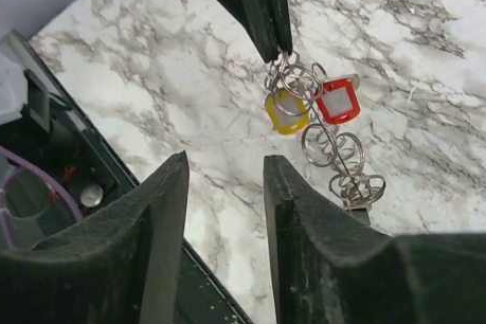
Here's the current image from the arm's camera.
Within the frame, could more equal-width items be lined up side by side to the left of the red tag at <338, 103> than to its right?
Yes.

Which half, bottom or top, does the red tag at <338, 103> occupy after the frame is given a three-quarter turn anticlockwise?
Bottom.

